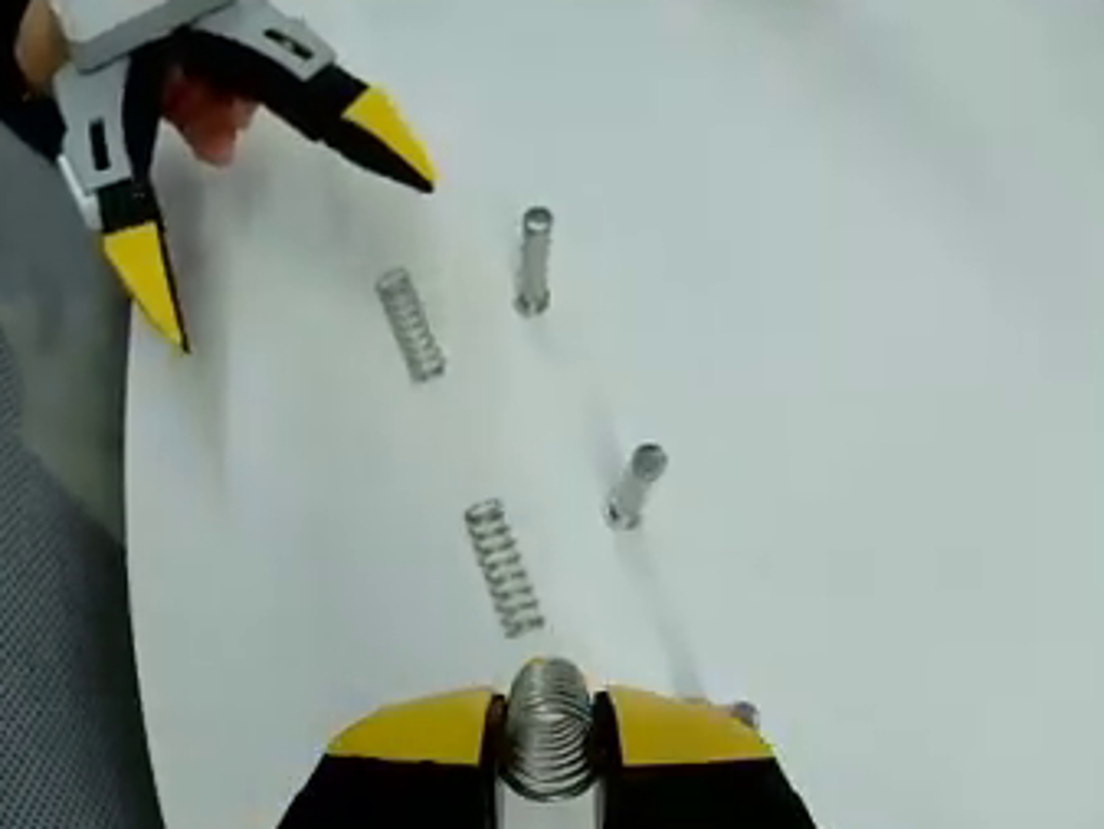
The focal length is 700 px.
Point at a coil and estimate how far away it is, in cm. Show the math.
Pixel: (493, 542)
Edges: (480, 502), (524, 633)
Apparent size = √((524 - 480)² + (633 - 502)²) = 138 px
Real size ≈ 5.4 cm
Distance = focal length × real size / apparent size = 700 × 5.4 / 138 = 27.4 cm
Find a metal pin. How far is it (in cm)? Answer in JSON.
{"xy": [647, 466], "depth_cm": 22.1}
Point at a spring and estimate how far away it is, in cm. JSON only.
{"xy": [552, 699], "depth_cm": 11.8}
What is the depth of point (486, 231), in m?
0.338
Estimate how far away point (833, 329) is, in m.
0.318
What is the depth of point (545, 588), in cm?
25.9
